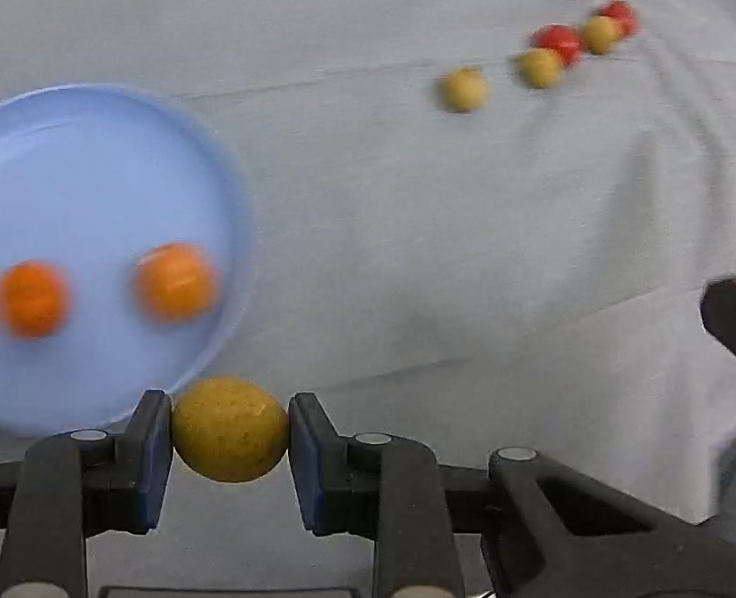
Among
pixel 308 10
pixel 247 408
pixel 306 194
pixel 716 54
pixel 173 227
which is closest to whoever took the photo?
pixel 247 408

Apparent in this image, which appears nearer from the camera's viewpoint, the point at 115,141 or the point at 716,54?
the point at 115,141

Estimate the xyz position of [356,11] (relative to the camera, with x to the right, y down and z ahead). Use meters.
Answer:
(-0.002, -0.192, 0.417)

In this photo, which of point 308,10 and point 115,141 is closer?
point 115,141

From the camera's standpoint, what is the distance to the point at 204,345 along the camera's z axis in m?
0.305

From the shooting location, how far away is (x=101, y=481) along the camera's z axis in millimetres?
92

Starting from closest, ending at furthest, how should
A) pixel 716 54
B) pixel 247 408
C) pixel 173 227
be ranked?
pixel 247 408, pixel 173 227, pixel 716 54

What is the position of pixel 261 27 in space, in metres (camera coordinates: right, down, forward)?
(-0.065, -0.176, 0.401)

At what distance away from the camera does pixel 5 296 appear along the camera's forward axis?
0.283 metres

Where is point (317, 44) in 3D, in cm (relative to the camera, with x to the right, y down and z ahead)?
(-2.9, -16.2, 40.2)

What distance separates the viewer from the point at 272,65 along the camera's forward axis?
0.391 m

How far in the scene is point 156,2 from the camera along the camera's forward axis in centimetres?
39.5

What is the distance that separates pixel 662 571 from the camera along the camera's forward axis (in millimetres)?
68

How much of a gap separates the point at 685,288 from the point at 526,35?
20.3 centimetres

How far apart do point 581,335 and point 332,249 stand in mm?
147

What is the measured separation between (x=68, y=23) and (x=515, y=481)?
0.414 m

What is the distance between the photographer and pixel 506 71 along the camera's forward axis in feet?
1.374

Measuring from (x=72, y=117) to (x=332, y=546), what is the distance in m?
0.269

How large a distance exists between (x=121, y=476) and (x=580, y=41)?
432 mm

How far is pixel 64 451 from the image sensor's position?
0.090 meters

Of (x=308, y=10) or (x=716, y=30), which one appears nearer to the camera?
(x=308, y=10)

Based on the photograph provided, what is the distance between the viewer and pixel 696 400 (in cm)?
35.0
